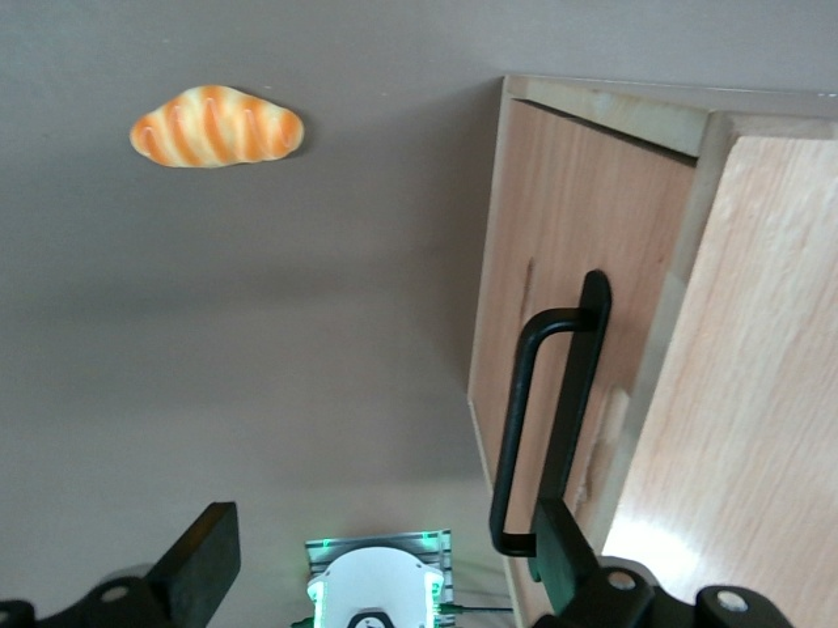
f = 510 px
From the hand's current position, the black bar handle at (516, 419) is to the right.
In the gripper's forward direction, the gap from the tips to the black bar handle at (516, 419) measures 95 millimeters.
